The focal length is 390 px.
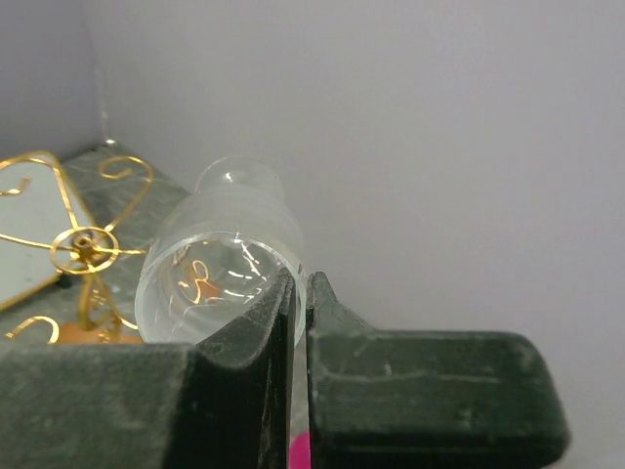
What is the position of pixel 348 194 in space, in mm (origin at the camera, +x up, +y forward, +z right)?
(61, 642, 47)

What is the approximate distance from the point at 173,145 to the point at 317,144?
0.373 meters

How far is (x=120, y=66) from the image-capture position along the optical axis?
771 mm

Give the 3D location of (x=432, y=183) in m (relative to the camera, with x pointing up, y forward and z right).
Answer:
(0.069, 0.546, 0.160)

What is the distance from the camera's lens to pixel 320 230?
2.369 feet

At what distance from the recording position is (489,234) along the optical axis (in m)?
0.539

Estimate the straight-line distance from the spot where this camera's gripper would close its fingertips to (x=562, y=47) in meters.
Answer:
0.403

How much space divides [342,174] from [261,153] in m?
0.167

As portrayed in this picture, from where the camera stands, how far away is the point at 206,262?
17.7cm

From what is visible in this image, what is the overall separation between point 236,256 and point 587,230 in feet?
1.514

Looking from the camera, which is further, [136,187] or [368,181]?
[136,187]

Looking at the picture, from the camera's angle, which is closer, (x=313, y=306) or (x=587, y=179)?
(x=313, y=306)

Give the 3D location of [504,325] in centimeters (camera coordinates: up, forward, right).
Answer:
(-15.1, 61.3, 29.7)

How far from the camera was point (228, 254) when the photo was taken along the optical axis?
18.2cm

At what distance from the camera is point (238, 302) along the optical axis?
0.591ft

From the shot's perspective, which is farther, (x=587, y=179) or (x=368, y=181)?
(x=368, y=181)

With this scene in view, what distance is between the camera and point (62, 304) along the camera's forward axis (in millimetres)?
641

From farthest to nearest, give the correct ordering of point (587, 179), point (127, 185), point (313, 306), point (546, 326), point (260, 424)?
1. point (127, 185)
2. point (546, 326)
3. point (587, 179)
4. point (313, 306)
5. point (260, 424)

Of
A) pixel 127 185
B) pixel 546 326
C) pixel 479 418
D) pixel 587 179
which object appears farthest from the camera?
pixel 127 185

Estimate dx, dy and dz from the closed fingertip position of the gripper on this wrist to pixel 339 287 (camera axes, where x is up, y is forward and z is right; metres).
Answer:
(-0.097, 0.635, 0.043)

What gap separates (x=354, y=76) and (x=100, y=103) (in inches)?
25.49

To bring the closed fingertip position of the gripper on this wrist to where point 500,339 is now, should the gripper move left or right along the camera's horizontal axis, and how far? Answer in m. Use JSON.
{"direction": "right", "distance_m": 0.019}

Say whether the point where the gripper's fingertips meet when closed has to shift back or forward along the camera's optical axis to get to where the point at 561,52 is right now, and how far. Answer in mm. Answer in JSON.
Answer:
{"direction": "forward", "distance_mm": 242}

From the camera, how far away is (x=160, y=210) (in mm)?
827

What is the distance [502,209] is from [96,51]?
82.9 cm

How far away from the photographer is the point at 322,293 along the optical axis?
0.114 metres

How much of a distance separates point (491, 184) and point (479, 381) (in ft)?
1.703
